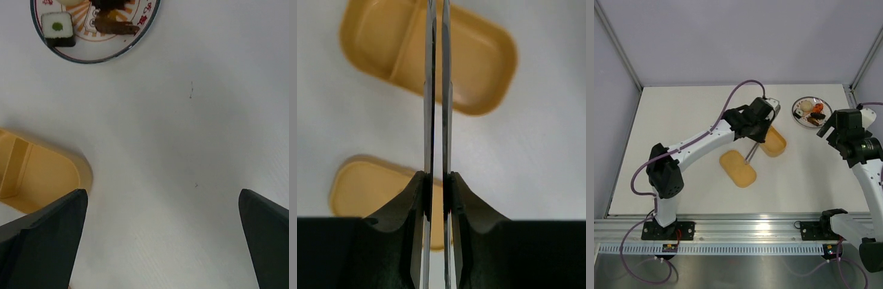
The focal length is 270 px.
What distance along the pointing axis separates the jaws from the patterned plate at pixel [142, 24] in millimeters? 297 mm.
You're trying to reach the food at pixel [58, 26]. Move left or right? Left.
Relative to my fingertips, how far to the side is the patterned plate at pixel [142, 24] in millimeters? Left by 29 mm.
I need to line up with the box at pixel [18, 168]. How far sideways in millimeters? Left by 227 mm.
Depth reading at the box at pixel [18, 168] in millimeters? 419 mm.
